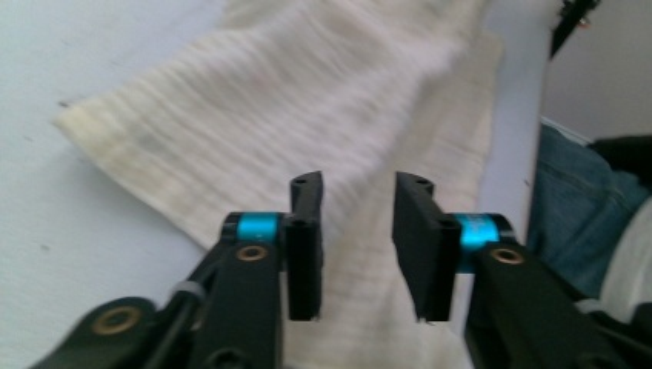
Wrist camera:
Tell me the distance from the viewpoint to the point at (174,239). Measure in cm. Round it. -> 16 cm
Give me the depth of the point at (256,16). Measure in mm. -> 225 mm
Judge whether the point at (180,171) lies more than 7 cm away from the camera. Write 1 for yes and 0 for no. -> 1
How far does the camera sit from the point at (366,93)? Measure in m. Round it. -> 0.22 m
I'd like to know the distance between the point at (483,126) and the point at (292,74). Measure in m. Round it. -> 0.13 m
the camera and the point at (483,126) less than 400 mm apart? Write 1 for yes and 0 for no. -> 1
